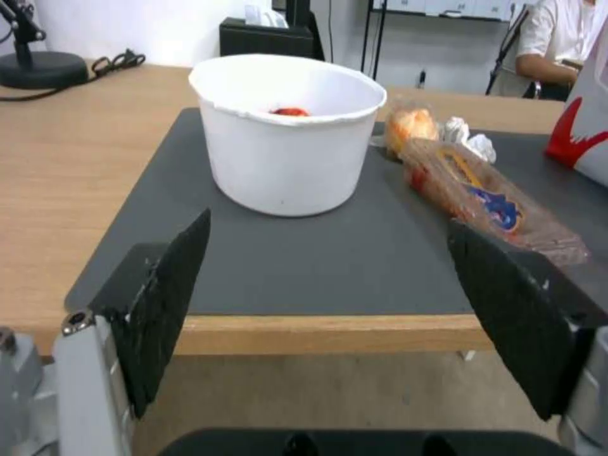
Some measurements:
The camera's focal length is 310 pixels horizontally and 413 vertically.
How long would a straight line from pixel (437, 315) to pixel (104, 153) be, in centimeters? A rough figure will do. around 45cm
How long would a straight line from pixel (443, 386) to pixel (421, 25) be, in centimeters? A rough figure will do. around 246cm
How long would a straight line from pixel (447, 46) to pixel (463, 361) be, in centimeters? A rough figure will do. around 241cm
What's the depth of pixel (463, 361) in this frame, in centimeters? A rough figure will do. around 125cm
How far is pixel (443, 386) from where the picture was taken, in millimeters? around 1180mm
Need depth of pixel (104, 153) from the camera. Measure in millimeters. around 429mm
